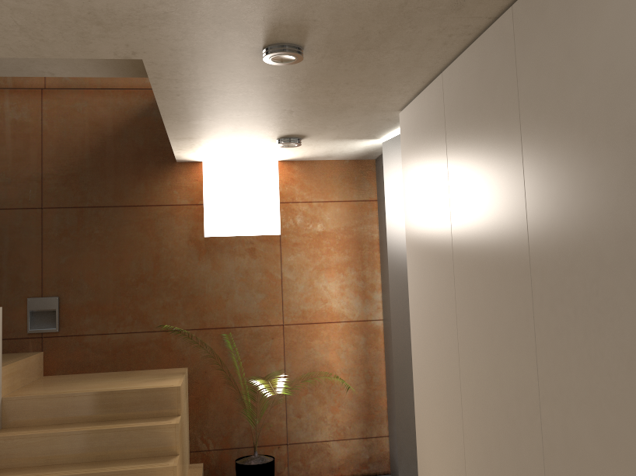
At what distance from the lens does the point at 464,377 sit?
311cm

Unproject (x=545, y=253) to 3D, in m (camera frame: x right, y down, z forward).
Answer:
(0.76, 0.05, 2.29)

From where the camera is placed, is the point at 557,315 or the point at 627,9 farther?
the point at 557,315

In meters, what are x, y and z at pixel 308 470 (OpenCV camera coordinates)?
(-0.07, 1.80, 5.41)

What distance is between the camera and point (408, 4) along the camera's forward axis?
2469 mm

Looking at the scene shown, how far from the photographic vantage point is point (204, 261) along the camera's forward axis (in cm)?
541

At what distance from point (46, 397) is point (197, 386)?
1.33 m

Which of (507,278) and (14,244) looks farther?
(14,244)

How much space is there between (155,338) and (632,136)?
4.23m

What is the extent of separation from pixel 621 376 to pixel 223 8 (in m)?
1.77

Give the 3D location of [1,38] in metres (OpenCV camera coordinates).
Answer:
(-1.22, -0.77, 2.66)

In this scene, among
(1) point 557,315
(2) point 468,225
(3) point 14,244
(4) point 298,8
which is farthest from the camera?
(3) point 14,244

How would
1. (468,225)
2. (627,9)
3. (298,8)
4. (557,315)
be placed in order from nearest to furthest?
(627,9)
(557,315)
(298,8)
(468,225)

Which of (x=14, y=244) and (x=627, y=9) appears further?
(x=14, y=244)

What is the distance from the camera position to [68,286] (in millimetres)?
5258

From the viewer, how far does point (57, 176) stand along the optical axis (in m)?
5.30

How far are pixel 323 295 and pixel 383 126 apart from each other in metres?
1.65

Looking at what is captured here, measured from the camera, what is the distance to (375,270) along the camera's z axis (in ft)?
18.4

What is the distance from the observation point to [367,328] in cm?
556

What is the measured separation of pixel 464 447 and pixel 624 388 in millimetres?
1395

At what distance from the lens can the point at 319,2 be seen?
7.96 feet

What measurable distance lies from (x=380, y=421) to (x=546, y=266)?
11.5ft

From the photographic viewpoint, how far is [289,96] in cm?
365
